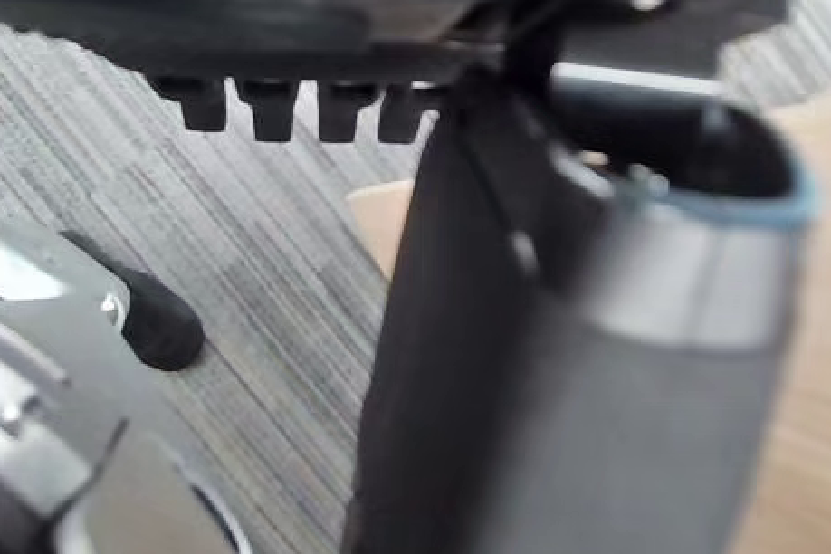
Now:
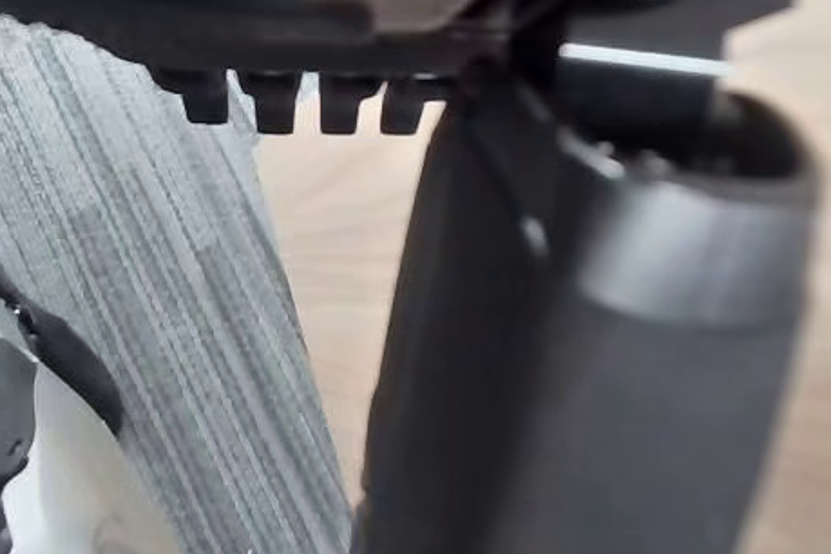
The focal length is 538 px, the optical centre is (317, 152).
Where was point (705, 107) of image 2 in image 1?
on the gripper
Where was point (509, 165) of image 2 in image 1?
on the gripper
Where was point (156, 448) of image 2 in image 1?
[325, 414]
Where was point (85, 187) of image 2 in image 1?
[229, 247]
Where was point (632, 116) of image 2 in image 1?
on the gripper
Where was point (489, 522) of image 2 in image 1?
on the gripper
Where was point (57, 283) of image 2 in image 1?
[229, 321]
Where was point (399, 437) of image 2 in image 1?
on the gripper
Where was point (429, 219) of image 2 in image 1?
on the gripper
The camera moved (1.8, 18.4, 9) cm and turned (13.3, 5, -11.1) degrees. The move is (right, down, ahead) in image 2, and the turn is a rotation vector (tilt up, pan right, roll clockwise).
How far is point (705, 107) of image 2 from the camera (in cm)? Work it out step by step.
Same point in image 1: it moves with the camera, so can't triangulate
Depth by eye ≈ 4.7 cm
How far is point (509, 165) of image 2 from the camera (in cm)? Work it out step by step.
Same point in image 1: it moves with the camera, so can't triangulate
Depth by eye ≈ 5.1 cm
